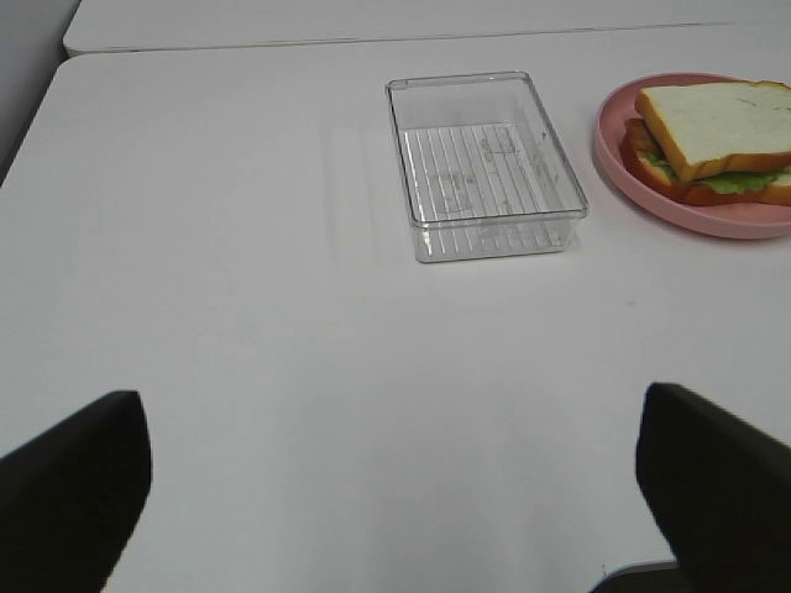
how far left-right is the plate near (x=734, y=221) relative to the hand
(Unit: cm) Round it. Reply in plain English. My estimate is 27 cm to the right.
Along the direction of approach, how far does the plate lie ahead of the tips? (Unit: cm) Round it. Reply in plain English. Roughly 35 cm ahead of the tips.
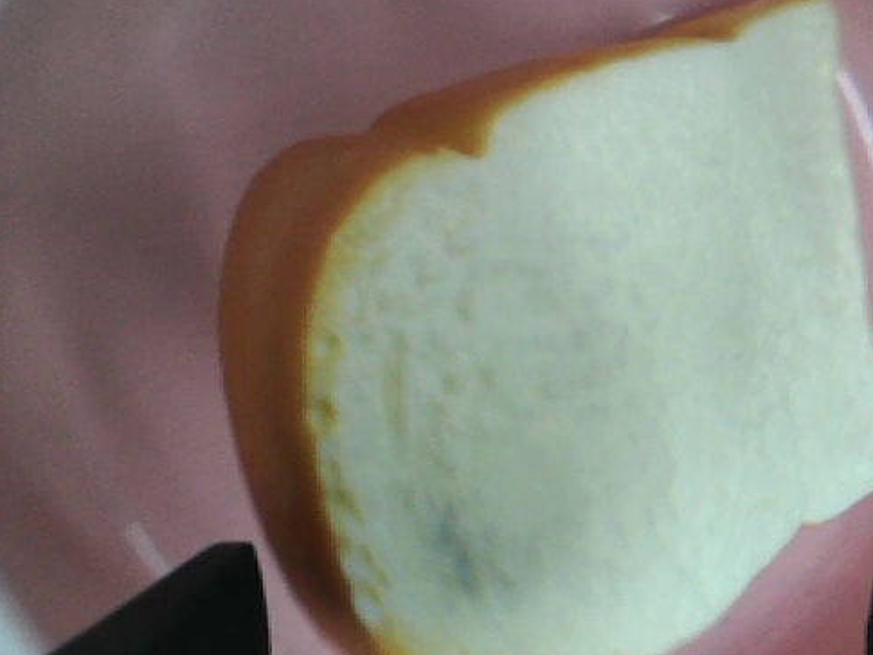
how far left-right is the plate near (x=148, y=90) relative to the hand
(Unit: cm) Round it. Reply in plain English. My estimate is 7 cm to the left.
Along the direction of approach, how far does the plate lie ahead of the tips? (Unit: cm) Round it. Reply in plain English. Roughly 5 cm ahead of the tips.
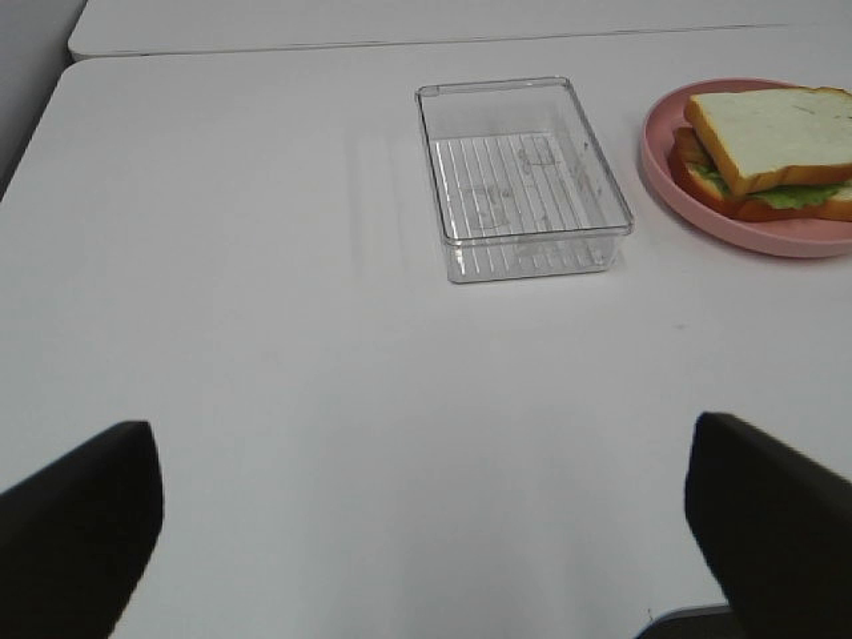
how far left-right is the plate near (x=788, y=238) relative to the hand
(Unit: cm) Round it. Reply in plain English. My estimate is 27 cm to the right.
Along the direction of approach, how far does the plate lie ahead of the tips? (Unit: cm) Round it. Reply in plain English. Roughly 35 cm ahead of the tips.
